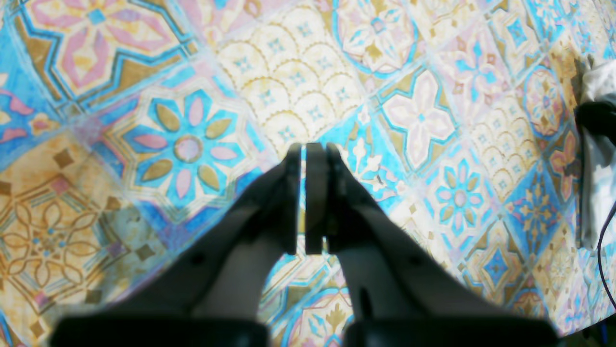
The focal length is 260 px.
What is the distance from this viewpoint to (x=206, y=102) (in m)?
0.169

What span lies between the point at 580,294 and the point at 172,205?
501 mm

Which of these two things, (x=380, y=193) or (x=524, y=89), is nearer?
(x=380, y=193)

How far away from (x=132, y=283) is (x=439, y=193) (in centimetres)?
25.0

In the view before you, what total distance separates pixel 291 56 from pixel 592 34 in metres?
0.466

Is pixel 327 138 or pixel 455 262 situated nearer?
pixel 327 138

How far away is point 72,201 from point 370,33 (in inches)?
9.35

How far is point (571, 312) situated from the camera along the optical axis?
337 mm

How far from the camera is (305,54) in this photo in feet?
0.644

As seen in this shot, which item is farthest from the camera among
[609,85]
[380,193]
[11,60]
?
[609,85]

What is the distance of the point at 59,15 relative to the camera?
0.462 feet

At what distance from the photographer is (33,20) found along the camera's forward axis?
0.137m

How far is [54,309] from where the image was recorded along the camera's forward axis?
0.138 metres

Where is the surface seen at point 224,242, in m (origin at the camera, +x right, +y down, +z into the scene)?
(-0.023, 0.017, 0.068)

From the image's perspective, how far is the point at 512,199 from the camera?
0.950 feet

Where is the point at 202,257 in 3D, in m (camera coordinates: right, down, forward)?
(-0.027, 0.020, 0.064)

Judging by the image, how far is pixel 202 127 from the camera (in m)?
0.168

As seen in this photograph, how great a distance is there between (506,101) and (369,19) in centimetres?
18.5

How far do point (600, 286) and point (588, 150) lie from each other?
0.196 metres

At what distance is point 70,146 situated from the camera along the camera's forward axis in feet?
0.465

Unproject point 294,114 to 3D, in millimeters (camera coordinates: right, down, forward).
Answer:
(-14, -45, 192)

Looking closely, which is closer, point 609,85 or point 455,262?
point 455,262

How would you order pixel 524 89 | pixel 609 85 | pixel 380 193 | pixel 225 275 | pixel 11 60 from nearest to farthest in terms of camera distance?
pixel 225 275
pixel 11 60
pixel 380 193
pixel 524 89
pixel 609 85
